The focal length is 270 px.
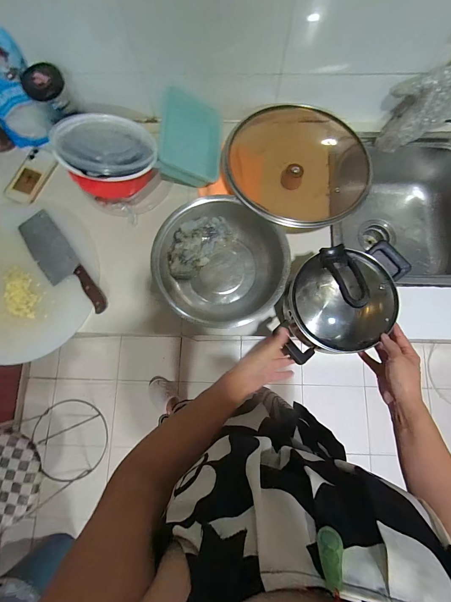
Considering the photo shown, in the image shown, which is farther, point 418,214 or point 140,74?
point 418,214

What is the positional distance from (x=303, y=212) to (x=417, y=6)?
1.271 ft

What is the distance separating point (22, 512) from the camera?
797mm

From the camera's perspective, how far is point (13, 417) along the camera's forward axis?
1172mm

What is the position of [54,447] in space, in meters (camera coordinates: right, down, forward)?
(-0.757, 0.648, 1.204)

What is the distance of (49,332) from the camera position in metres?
0.592

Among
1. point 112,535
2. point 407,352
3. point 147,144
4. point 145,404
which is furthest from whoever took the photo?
point 145,404

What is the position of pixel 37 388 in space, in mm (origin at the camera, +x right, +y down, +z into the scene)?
(-866, 403, 1254)

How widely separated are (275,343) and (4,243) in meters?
0.642

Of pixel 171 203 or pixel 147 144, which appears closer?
pixel 147 144

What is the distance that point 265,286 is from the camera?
0.592 meters

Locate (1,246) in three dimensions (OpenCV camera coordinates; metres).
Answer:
(-0.511, -0.124, 0.620)

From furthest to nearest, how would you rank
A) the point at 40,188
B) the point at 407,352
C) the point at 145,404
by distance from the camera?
the point at 145,404
the point at 40,188
the point at 407,352

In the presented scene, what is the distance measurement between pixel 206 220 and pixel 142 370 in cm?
94.7

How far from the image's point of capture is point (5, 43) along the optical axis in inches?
20.29

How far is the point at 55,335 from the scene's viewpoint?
1.938ft

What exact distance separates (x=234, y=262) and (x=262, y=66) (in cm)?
40.3

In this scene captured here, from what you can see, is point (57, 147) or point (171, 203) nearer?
point (57, 147)

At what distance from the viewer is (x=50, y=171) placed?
26.12 inches

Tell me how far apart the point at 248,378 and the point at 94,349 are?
1103 millimetres

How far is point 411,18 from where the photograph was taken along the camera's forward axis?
50.0 centimetres

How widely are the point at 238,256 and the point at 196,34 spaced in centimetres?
42.2

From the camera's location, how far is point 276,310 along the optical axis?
1.970ft
